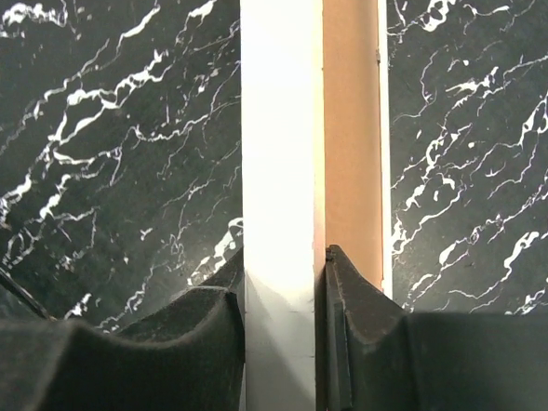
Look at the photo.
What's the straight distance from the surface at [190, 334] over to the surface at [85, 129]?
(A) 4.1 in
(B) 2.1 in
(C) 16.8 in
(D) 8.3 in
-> C
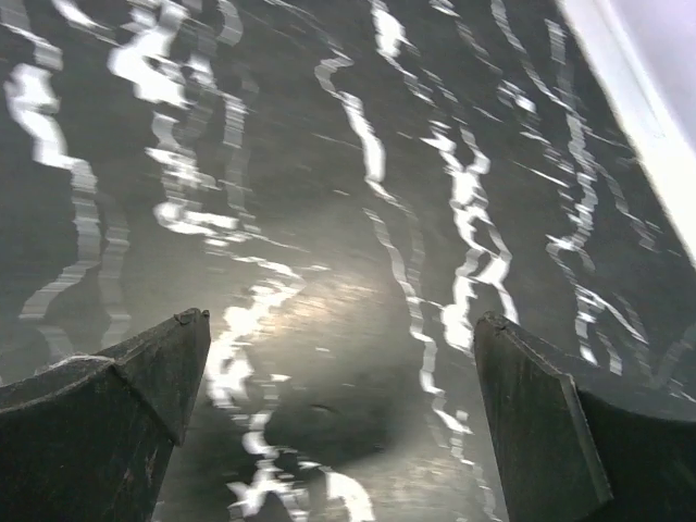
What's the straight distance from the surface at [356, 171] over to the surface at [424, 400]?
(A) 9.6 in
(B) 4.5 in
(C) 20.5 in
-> B
